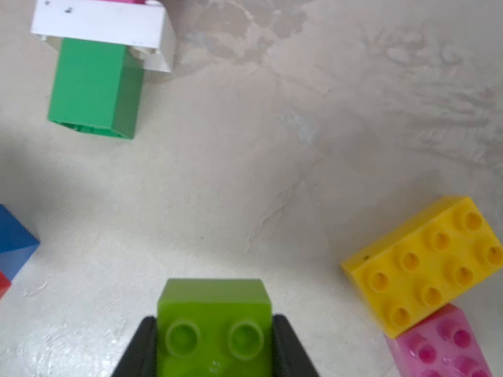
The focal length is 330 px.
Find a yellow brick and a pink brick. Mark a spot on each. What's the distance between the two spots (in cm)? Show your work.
Yellow brick: pixel (440, 252), depth ~ 14.7 cm
Pink brick: pixel (437, 355), depth ~ 14.6 cm
Difference across the image ~ 4.3 cm
Depth difference = 14.7 - 14.6 = 0.1 cm
Straight-line distance = sqrt(difference across the image**2 + depth difference**2) = sqrt(4.3**2 + 0.1**2) = 4.3 cm
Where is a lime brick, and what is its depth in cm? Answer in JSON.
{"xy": [213, 315], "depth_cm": 8.8}
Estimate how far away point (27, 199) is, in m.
0.182
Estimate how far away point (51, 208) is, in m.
0.181
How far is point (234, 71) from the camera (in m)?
0.184
